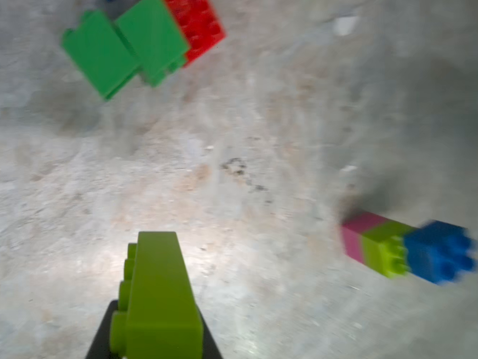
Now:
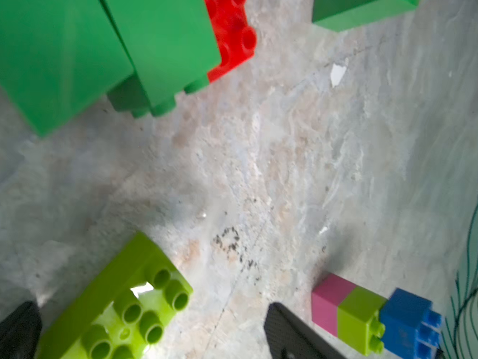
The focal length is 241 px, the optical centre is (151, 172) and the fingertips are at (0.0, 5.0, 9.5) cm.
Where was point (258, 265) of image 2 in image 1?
[268, 190]
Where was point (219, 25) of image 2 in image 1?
[193, 26]
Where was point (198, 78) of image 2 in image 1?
[173, 61]
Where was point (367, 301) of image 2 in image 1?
[391, 229]
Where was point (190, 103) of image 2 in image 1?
[192, 74]
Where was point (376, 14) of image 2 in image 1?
out of view
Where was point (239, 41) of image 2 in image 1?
[208, 32]
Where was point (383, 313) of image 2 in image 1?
[408, 239]
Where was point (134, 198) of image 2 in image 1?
[160, 135]
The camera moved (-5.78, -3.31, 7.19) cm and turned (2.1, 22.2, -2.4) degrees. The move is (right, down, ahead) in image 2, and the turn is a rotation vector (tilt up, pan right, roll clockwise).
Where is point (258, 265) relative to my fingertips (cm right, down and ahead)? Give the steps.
Same point in image 1: (268, 190)
Lens distortion: small
Without the rotation = (268, 190) rotated by (-2.1, -22.2, 2.4) degrees = (166, 199)
Shift in x = 166 - 258 = -92 px
Pixels from centre = 166 - 151 = 15 px
Depth = (focal length * move right - pixels from centre * move ahead) / shift = (241 * (-5.78) - 15 * 7.19) / (-92) = (-1392.98 - 107.85) / (-92) = -1500.83 / (-92) = 16.3 cm
Right of the camera ≈ 7.3 cm
Down from the camera ≈ 5.9 cm
From the fingertips = (right, down, depth) - fingertips = (7.3, 5.9, 16.3) - (0.0, 5.0, 9.5) = (7.3, 0.9, 6.8) cm
Would closing now pinch that exact spot? no
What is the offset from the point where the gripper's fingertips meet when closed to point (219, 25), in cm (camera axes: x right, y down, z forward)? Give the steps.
Same point in image 1: (193, 26)
Lens distortion: small
Without the rotation = (193, 26) rotated by (-2.1, -22.2, 2.4) degrees = (104, 37)
Shift in x = 104 - 219 = -115 px
Pixels from centre = 104 - 151 = -47 px
Depth = (focal length * move right - pixels from centre * move ahead) / shift = (241 * (-5.78) - (-47) * 7.19) / (-115) = (-1392.98 - (-337.93)) / (-115) = -1055.05 / (-115) = 9.2 cm
Right of the camera ≈ 2.6 cm
Down from the camera ≈ -5.2 cm
From the fingertips = (right, down, depth) - fingertips = (2.6, -5.2, 9.2) - (0.0, 5.0, 9.5) = (2.6, -10.2, -0.3) cm
Would closing now pinch that exact spot? no
